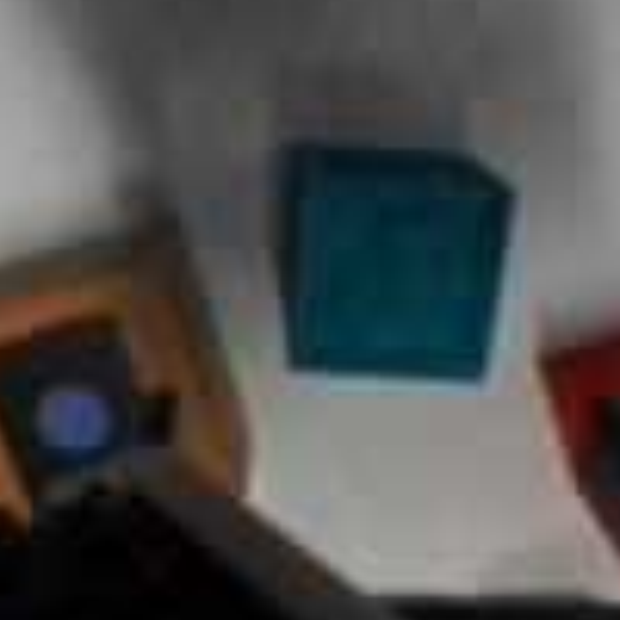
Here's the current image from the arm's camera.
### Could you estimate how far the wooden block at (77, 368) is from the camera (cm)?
I'd say 21.7 centimetres.

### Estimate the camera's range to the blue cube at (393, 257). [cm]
It's roughly 19.8 centimetres from the lens.

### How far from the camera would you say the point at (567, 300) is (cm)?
Roughly 25.6 centimetres.

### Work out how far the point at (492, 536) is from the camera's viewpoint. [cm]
The depth is 28.6 centimetres.

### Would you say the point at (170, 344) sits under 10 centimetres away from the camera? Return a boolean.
False

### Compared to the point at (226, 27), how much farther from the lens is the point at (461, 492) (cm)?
Approximately 5.7 centimetres.

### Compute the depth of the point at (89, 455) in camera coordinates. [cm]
I'd say 22.7 centimetres.

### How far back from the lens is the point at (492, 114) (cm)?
Approximately 23.5 centimetres.

